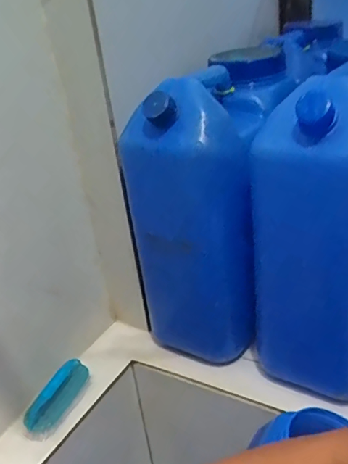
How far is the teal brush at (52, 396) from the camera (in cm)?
67.2
